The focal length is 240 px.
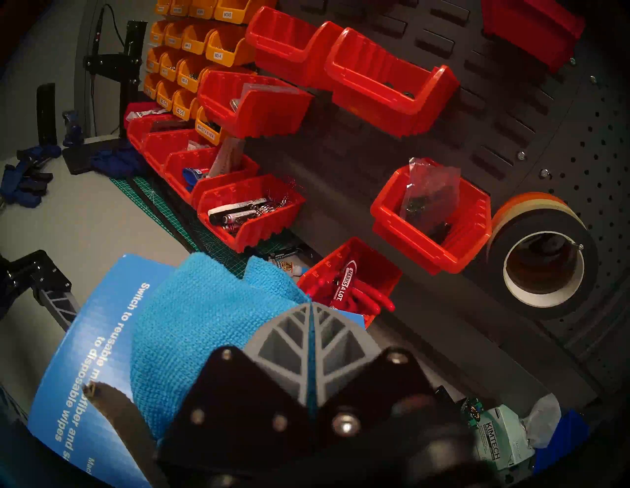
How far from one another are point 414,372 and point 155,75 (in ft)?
2.750

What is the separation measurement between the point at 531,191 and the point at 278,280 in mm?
321

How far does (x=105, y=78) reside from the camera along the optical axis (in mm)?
1256

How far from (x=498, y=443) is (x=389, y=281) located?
0.356 meters

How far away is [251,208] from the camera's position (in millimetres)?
428

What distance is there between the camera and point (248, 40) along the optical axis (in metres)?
0.252

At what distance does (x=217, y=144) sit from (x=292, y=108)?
0.189m

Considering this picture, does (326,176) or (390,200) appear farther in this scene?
(326,176)

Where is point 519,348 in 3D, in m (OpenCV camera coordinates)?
(0.343, 0.176, 0.330)

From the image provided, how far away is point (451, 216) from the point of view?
0.309 m

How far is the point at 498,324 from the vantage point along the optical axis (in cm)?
34.1

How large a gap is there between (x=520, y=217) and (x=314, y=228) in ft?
1.072

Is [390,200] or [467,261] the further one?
[390,200]

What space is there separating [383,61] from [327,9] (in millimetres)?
180

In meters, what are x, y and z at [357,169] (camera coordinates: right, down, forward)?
(0.080, -0.124, 0.402)

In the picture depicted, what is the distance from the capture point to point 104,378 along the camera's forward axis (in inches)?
3.70

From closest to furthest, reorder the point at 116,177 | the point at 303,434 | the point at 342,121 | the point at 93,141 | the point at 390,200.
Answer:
the point at 303,434
the point at 390,200
the point at 342,121
the point at 116,177
the point at 93,141

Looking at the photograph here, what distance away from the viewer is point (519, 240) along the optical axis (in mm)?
200

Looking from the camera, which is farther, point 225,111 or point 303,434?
point 225,111

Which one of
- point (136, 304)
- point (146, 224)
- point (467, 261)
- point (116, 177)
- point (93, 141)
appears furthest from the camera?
point (93, 141)

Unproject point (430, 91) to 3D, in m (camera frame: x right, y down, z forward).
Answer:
(0.096, -0.122, 0.175)

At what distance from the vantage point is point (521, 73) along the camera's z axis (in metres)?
0.223

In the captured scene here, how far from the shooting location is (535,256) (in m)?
0.266
